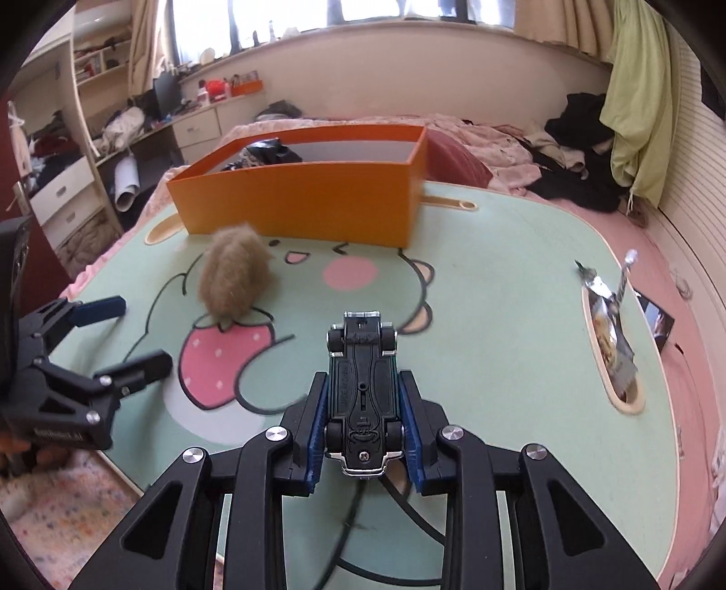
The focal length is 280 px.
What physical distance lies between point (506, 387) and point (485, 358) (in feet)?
0.066

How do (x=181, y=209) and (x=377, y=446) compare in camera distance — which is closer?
(x=377, y=446)

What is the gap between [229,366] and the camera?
144mm

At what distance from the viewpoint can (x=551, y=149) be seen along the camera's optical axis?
2.713 ft

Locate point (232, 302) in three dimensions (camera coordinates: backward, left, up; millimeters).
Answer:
(-157, 79, 4)

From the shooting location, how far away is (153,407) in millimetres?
124

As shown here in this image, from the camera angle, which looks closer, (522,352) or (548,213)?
(522,352)

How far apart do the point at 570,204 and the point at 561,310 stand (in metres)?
0.748

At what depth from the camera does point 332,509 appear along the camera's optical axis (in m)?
0.093

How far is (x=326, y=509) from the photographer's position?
3.66 inches

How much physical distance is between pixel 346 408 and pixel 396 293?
9.2cm

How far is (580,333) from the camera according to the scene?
0.458ft

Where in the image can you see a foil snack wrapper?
(608, 336)

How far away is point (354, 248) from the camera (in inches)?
8.24

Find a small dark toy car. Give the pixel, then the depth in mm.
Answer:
(362,345), 115 mm

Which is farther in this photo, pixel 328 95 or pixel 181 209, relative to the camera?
pixel 328 95

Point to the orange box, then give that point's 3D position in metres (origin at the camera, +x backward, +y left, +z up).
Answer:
[295,204], at (-0.198, 0.051, 0.078)

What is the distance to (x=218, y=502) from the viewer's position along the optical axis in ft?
0.192

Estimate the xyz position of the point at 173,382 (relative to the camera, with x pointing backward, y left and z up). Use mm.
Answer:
(-136, 114, -45)

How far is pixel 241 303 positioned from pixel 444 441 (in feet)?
0.460

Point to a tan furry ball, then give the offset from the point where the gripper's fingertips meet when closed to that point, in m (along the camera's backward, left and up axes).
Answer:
(236, 272), offset (-0.020, 0.074, 0.057)
